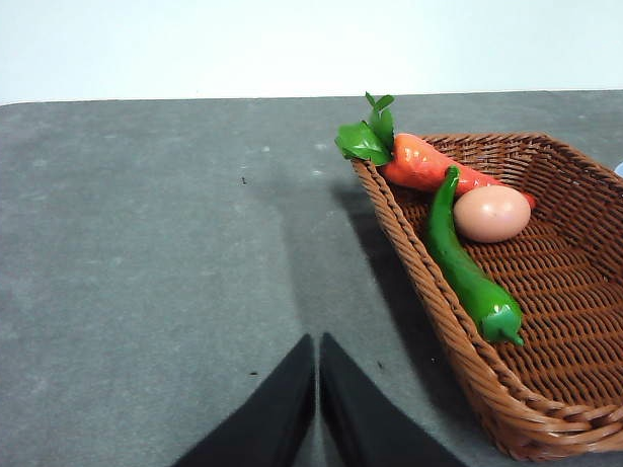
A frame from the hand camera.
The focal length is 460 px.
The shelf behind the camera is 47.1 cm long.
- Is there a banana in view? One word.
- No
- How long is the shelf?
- The shelf is 47.1 cm long.
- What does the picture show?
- A brown wicker basket holding a carrot, a green pepper and an egg sits on a grey surface, with dark gripper tips at the bottom edge.
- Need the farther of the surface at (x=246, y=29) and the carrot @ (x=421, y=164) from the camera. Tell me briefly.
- The surface at (x=246, y=29) is further away.
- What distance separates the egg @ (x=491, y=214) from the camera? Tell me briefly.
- 341 millimetres or so.
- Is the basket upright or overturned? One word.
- Upright
